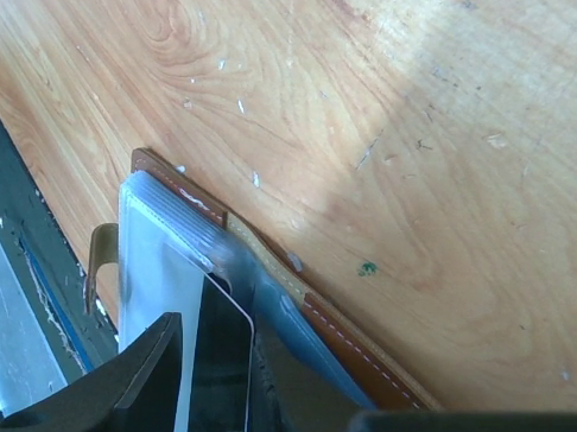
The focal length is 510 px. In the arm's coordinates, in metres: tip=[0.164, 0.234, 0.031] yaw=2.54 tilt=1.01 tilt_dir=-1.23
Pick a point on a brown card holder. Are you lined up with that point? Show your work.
Brown card holder: at (386, 381)
Where the gripper would land if lowered straight down: (225, 319)
Gap right in the picture ~ 0.049 m
Gap up in the picture ~ 0.000 m
Picture right, in the arm's axes = (cos(yaw), sin(yaw)) = (cos(2.54), sin(2.54)) = (-0.824, 0.566)
Picture up, in the arm's axes = (-sin(yaw), cos(yaw)) = (-0.566, -0.824)
Move = gap right * picture right + gap up * picture up = 0.049 * (-0.824, 0.566) + 0.000 * (-0.566, -0.824) = (-0.040, 0.028) m
Goal = tip + move = (0.164, 0.234) + (-0.040, 0.028) = (0.124, 0.262) m
Length of the move = sqrt((-0.040)**2 + 0.028**2) = 0.049 m
Lined up (within 0.02 m)? 0.049 >= 0.02, so no
